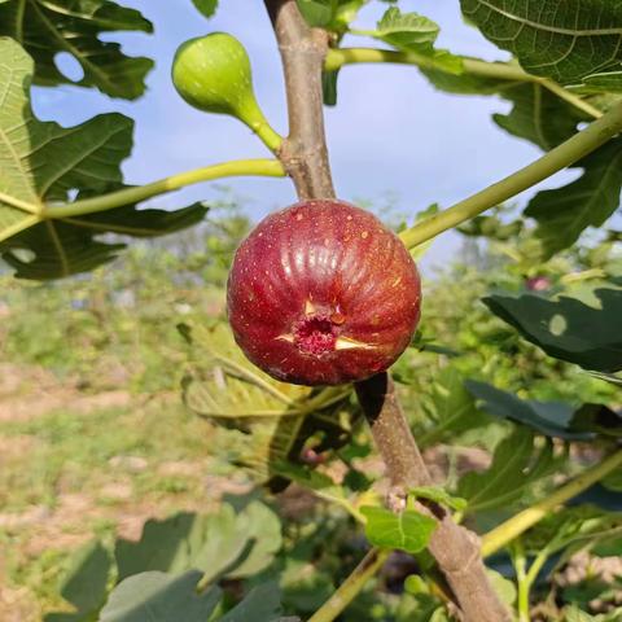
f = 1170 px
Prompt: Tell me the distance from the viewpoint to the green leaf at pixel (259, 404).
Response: The camera is 44.5 centimeters from the green leaf at pixel (259, 404).

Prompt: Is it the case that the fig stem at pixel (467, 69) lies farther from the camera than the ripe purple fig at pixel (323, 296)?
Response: Yes

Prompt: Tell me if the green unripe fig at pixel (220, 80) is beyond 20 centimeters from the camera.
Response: Yes

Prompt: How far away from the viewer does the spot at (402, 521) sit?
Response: Around 34.1 centimeters.

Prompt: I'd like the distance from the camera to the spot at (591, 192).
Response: Roughly 43.9 centimeters from the viewpoint.

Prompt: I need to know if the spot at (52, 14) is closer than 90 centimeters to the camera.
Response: Yes

